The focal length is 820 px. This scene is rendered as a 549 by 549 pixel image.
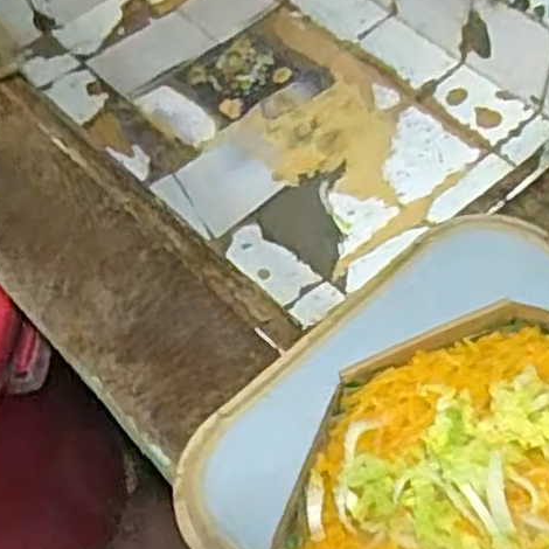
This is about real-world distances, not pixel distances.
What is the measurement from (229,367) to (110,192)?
205mm

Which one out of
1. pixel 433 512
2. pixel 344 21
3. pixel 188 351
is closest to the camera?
pixel 433 512

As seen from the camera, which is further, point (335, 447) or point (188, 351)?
point (188, 351)

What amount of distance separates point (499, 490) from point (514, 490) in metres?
0.012

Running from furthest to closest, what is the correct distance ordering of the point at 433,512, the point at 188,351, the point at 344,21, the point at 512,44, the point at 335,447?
the point at 344,21 → the point at 512,44 → the point at 188,351 → the point at 335,447 → the point at 433,512

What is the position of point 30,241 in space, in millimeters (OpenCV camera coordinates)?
(-190, -23, 704)

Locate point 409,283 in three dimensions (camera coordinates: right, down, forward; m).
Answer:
(0.100, 0.007, 0.606)

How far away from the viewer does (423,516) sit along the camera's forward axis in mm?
460

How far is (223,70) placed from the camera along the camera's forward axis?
0.951 meters

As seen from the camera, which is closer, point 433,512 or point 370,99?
point 433,512

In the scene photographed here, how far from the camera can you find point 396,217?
31.69 inches

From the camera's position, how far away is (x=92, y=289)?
0.667m

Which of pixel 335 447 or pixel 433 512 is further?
pixel 335 447

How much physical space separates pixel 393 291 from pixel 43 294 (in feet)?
0.888

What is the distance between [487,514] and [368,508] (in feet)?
0.230

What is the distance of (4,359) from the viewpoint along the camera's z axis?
91.3cm

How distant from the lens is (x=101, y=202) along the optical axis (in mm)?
721

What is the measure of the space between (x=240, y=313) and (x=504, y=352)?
211mm

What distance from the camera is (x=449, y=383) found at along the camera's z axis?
512mm

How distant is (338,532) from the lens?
0.480 metres

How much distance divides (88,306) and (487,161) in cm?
41.3

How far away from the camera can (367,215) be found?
31.97 inches

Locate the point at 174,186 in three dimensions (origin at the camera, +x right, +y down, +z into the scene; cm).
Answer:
(-9.6, -8.5, 87.1)
